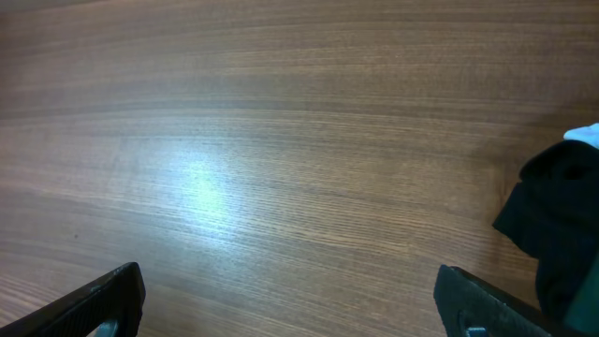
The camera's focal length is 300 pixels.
Operator: the depth at the spot at pixel [450, 316] (metres)? No need to be exact.
Robot: 0.09 m
Operator: the depth at the spot at pixel [390, 32] (metres)? No need to be exact.
Robot: 0.37 m
Operator: the depth at the spot at pixel [359, 65] (metres)? No need to be exact.
Robot: 0.37 m
Operator: the depth at the spot at pixel [333, 214] (metres)? No need to be exact.
Robot: 0.32 m
Operator: the depth at the spot at pixel [169, 285] (metres)? No need to be exact.
Robot: 0.35 m
Operator: the depth at the spot at pixel [411, 210] (metres)? No need to be exact.
Robot: 0.30 m
